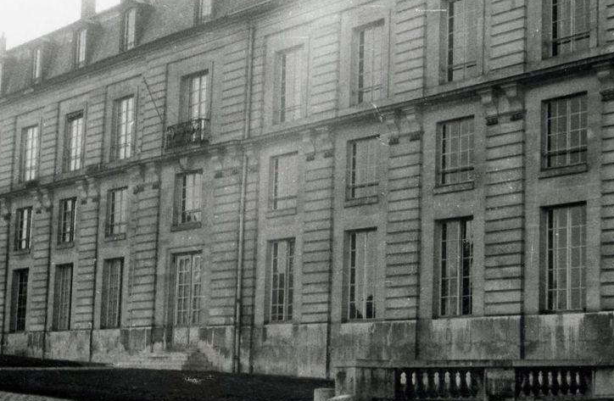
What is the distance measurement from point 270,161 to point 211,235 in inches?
126

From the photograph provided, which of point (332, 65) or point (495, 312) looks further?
point (332, 65)

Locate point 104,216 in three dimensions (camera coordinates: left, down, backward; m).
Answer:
(6.93, 0.55, -41.68)

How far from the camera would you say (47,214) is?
44.7m

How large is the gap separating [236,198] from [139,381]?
9.03 metres

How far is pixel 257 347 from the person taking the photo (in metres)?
34.1

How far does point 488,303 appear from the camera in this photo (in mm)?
27919

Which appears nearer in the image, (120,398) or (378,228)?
(120,398)

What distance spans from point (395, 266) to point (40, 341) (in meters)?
18.2

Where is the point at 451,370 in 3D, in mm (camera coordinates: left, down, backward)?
(-2064, 2434, -17539)

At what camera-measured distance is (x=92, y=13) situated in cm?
4794

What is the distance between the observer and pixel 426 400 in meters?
16.1

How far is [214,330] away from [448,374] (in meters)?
16.8

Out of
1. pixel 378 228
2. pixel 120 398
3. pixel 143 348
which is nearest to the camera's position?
pixel 120 398

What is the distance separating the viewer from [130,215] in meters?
40.2

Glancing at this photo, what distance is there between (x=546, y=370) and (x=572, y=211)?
9512 mm

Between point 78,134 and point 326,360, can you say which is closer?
point 326,360

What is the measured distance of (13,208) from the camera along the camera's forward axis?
47.1 m

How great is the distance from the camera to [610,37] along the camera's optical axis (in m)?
26.3

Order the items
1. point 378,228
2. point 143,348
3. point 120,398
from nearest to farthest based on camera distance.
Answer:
point 120,398 < point 378,228 < point 143,348

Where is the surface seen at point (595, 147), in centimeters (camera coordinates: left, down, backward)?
(-619, -113, -2631)

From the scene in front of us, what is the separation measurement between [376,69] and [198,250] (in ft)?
28.4

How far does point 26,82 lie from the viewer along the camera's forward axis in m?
47.8
